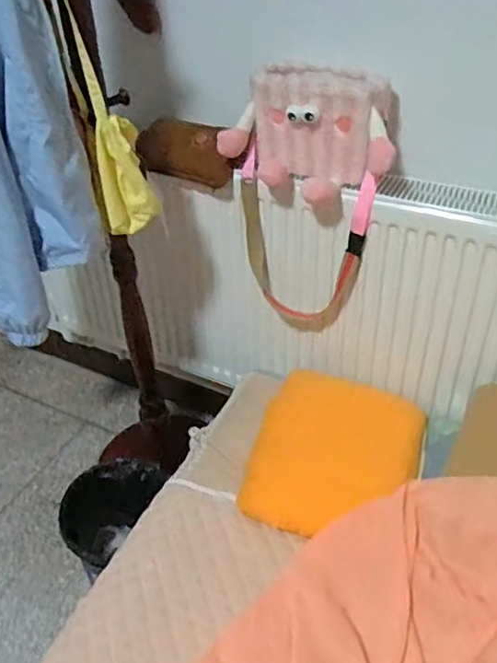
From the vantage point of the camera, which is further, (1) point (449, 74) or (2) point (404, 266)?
(1) point (449, 74)

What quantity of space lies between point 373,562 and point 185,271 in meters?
0.786

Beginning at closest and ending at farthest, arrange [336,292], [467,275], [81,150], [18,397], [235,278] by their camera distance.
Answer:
[81,150]
[467,275]
[336,292]
[235,278]
[18,397]

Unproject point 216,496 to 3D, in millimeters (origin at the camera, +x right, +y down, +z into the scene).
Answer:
(-58, 297, 1115)

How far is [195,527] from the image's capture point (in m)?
1.063

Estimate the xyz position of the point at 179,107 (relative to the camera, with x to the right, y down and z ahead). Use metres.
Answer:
(-0.153, -0.500, 1.332)

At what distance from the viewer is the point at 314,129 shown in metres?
1.066

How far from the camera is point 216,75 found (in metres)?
1.332

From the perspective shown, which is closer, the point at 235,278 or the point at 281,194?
the point at 281,194

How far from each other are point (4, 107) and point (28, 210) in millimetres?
161

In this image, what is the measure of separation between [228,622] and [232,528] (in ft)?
0.497

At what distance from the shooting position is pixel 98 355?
1.969 metres

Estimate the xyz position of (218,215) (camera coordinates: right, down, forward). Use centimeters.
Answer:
(-6.4, -24.7, 128.0)

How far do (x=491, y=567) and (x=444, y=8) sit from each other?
1121 millimetres

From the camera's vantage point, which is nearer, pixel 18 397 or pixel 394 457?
pixel 394 457

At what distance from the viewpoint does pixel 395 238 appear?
3.624ft

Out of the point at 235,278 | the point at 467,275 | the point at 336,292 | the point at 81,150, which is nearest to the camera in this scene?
the point at 81,150

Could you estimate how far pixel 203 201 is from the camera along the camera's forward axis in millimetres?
1277

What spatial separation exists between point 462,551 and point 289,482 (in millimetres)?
302

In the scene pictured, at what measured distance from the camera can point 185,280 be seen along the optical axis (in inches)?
58.14

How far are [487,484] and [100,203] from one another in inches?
31.70

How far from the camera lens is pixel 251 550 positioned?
1.029 meters

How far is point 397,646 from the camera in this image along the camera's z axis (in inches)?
34.86
